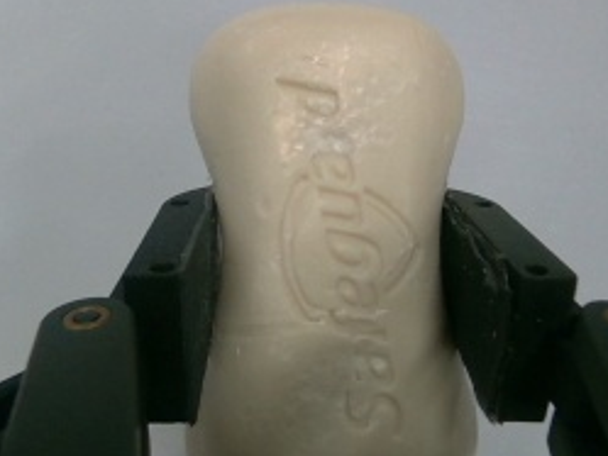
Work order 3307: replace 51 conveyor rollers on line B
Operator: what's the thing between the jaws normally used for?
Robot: washing hands or body
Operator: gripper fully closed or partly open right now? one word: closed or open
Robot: Open
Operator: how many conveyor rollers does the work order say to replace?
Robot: 51 rollers
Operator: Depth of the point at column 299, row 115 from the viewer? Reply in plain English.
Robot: Somewhere near 93 millimetres.
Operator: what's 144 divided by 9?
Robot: 16
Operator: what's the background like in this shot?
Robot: It's a plain, pale grey surface with nothing else on it.
